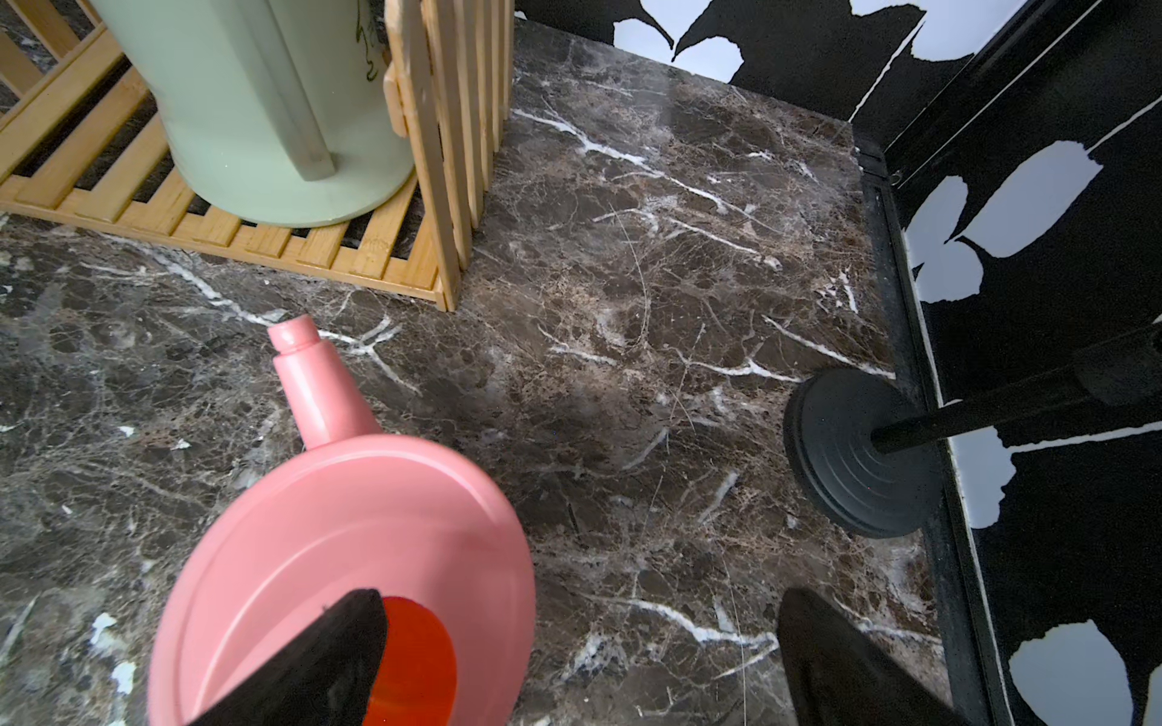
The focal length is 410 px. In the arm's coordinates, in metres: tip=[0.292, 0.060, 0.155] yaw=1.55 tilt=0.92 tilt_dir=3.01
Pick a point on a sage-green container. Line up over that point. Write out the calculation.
Sage-green container: pixel (264, 74)
Going straight down, the gripper lands at: (537, 593)
Offset right in the image ≈ -0.141 m
Offset up in the image ≈ 0.195 m
Image right, in the arm's axes = (cos(yaw), sin(yaw)) = (cos(1.55), sin(1.55)) = (0.021, 1.000)
Image up, in the arm's axes = (-sin(yaw), cos(yaw)) = (-1.000, 0.021)
Move = offset right × image right + offset up × image up = -0.141 × (0.021, 1.000) + 0.195 × (-1.000, 0.021) = (-0.198, -0.137) m
Target = tip + move = (0.292, 0.060) + (-0.198, -0.137) = (0.094, -0.077) m
Length of the move = √((-0.198)² + (-0.137)²) = 0.241 m
Lined up already (within 0.02 m)? 0.241 ≥ 0.02, so no
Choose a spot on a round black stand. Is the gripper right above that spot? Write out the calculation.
Round black stand: pixel (877, 492)
Going straight down, the gripper lands at: (537, 593)
Offset right in the image ≈ 0.220 m
Offset up in the image ≈ 0.058 m
Image right, in the arm's axes = (cos(yaw), sin(yaw)) = (cos(1.55), sin(1.55)) = (0.021, 1.000)
Image up, in the arm's axes = (-sin(yaw), cos(yaw)) = (-1.000, 0.021)
Move = offset right × image right + offset up × image up = 0.220 × (0.021, 1.000) + 0.058 × (-1.000, 0.021) = (-0.053, 0.221) m
Target = tip + move = (0.292, 0.060) + (-0.053, 0.221) = (0.239, 0.281) m
Length of the move = √((-0.053)² + 0.221²) = 0.227 m
Lined up (within 0.02 m)? 0.227 ≥ 0.02, so no
